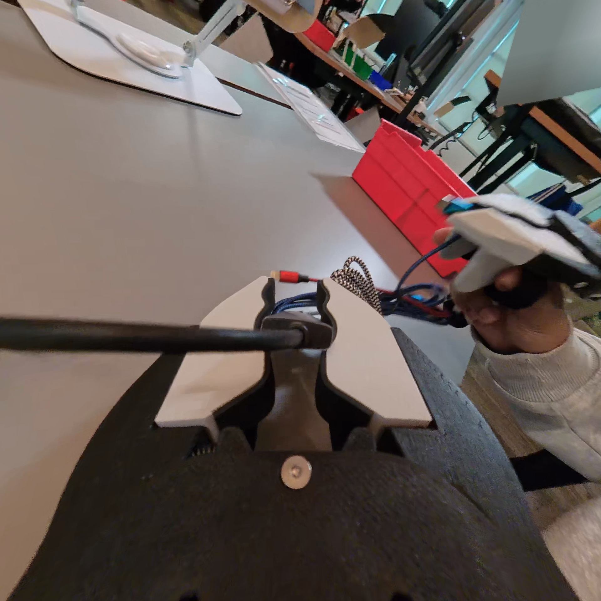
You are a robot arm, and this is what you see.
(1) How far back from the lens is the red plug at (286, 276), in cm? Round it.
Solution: 19 centimetres.
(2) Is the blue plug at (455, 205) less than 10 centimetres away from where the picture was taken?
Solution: No.
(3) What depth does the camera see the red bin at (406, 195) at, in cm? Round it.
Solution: 44 centimetres.
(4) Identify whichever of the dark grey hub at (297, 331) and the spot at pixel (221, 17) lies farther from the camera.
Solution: The spot at pixel (221, 17).
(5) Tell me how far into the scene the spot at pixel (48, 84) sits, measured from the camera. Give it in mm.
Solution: 219 millimetres.
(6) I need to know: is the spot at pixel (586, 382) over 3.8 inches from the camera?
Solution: Yes.
